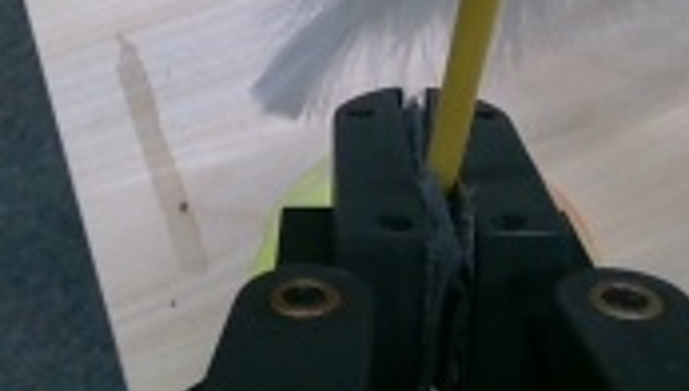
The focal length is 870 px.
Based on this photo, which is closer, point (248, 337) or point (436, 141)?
point (248, 337)

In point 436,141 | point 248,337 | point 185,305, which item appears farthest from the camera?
point 185,305

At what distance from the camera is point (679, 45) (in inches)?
11.58

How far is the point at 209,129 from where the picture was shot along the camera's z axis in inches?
11.92

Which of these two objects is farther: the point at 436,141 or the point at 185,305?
the point at 185,305

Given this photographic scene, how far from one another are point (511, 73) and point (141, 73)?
0.431 ft

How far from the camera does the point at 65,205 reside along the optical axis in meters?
0.971

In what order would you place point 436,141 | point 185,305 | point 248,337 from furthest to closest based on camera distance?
point 185,305, point 436,141, point 248,337

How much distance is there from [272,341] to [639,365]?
28 mm

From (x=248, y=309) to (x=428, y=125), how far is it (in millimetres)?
53

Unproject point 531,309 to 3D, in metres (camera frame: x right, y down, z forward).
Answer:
(0.018, 0.011, 0.085)

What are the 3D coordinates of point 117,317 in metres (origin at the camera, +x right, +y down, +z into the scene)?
(-0.076, 0.040, 0.293)

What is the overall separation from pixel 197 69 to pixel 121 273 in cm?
7.5

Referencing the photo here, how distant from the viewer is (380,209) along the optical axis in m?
0.091

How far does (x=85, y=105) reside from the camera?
30.8 cm

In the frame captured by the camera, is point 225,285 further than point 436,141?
Yes

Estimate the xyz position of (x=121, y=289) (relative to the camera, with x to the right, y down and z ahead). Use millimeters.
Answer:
(-75, 31, 295)

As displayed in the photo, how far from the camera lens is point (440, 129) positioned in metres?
0.102

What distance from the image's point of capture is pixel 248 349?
0.069 m

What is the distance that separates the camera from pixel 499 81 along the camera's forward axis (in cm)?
29.7

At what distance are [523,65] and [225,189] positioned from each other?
11.1 cm

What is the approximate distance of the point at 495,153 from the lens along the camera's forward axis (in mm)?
108
